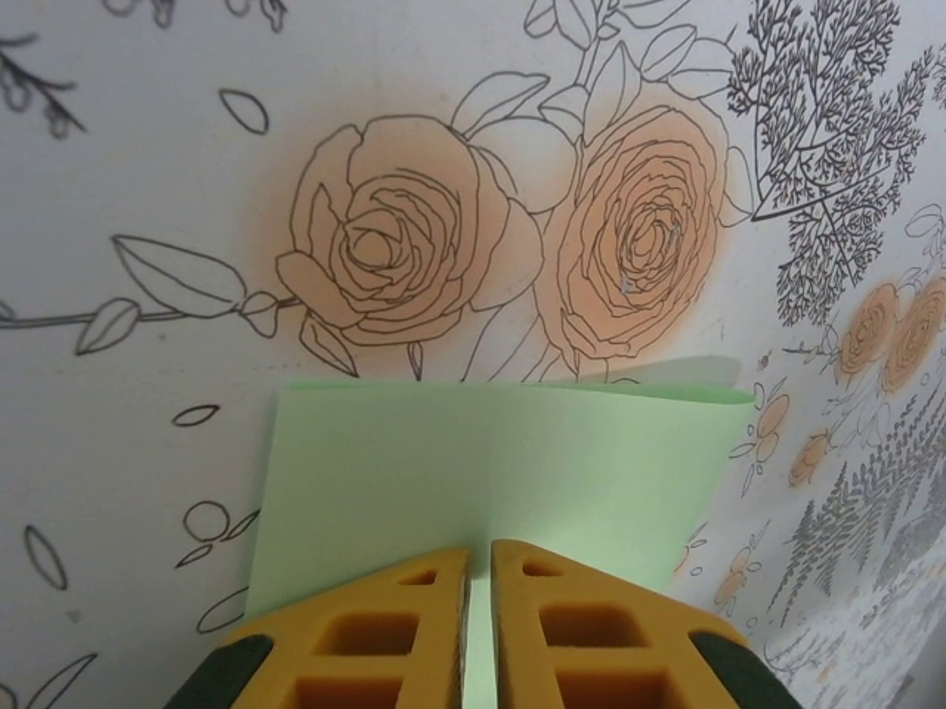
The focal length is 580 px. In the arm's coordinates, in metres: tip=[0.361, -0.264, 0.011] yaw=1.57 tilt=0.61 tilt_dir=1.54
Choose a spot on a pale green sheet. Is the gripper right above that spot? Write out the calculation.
Pale green sheet: at (389, 473)
Spot straight below the gripper: (471, 564)
Offset right in the picture ≈ -0.013 m
Offset up in the picture ≈ 0.026 m
Picture right, in the arm's axes = (cos(yaw), sin(yaw)) = (cos(1.57), sin(1.57)) = (0.001, 1.000)
Picture up, in the arm's axes = (-sin(yaw), cos(yaw)) = (-1.000, 0.001)
Move = offset right · picture right + offset up · picture up = -0.013 · (0.001, 1.000) + 0.026 · (-1.000, 0.001) = (-0.026, -0.013) m
New position = tip + move = (0.361, -0.264) + (-0.026, -0.013) = (0.335, -0.277) m
Distance to move = √((-0.026)² + (-0.013)²) = 0.029 m
Lined up (within 0.02 m)? 0.029 ≥ 0.02, so no
